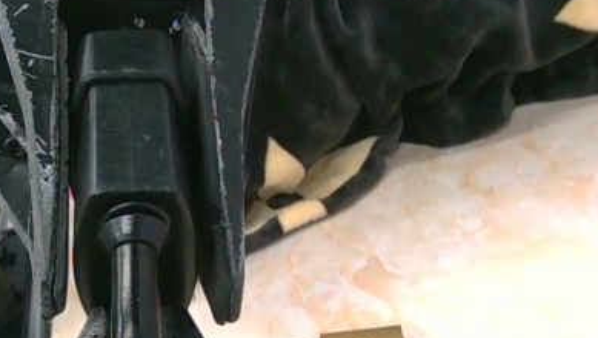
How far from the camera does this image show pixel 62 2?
0.169m

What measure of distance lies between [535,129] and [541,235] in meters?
0.113

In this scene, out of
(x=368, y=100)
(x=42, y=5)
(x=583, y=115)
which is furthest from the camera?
(x=583, y=115)

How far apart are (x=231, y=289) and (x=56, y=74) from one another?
58 millimetres

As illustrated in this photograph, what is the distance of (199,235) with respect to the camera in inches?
5.50

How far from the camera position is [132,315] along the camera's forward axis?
4.27 inches

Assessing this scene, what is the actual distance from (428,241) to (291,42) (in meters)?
0.169

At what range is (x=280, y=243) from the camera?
0.513 metres

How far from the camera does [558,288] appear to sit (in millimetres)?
444

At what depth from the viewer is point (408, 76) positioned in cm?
50.3

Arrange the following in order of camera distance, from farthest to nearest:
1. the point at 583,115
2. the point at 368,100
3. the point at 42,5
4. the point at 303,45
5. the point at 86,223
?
the point at 583,115 > the point at 368,100 > the point at 303,45 > the point at 42,5 > the point at 86,223

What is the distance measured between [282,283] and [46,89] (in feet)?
1.194

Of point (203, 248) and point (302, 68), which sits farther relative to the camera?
point (302, 68)

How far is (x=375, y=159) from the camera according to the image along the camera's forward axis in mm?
545

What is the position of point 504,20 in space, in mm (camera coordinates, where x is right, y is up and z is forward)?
(137, 100, 501)

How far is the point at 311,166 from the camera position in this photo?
1.718 ft

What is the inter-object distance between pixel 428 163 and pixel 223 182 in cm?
43.0

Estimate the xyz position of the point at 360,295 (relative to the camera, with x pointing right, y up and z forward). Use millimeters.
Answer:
(40, -87, 463)

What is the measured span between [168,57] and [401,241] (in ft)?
1.201

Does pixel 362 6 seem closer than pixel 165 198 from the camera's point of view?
No

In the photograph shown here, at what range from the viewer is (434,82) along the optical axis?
0.519m

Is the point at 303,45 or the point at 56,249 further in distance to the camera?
the point at 303,45

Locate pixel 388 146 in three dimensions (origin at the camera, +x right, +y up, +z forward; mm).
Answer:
(67, 16, 552)
